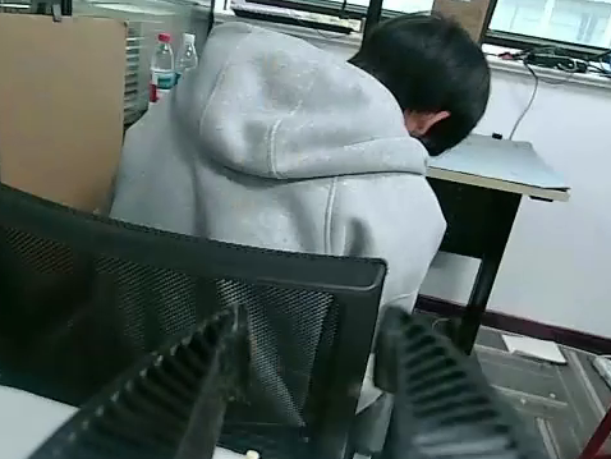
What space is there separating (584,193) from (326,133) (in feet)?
4.572

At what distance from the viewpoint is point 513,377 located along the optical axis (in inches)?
69.10

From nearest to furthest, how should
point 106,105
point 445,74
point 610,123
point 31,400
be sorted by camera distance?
point 31,400 → point 445,74 → point 106,105 → point 610,123

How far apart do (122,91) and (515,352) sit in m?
1.427

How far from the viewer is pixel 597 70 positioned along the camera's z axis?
5.735 feet

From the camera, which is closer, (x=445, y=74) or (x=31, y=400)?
(x=31, y=400)

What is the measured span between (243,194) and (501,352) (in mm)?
1467

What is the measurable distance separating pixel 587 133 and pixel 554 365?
2.372ft

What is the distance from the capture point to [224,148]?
0.661 meters

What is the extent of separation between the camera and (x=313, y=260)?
41.8 cm

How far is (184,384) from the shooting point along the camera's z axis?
10.2 centimetres

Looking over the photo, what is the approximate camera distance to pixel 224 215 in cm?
66.2

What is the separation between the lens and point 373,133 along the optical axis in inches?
26.81

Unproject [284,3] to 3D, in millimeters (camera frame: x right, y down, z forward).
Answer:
(-71, -759, 1942)

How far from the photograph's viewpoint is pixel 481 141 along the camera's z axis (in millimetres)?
1750

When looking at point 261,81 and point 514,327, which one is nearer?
point 261,81

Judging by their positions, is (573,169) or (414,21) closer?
(414,21)

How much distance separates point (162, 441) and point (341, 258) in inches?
13.19

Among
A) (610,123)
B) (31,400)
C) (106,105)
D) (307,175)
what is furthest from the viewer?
(610,123)

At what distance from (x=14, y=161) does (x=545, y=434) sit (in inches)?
56.21

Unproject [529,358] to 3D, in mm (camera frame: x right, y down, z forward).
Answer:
(716, 413, 1865)

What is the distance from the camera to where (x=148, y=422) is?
9.2cm

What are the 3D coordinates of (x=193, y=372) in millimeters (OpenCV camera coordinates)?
(-21, 26, 105)
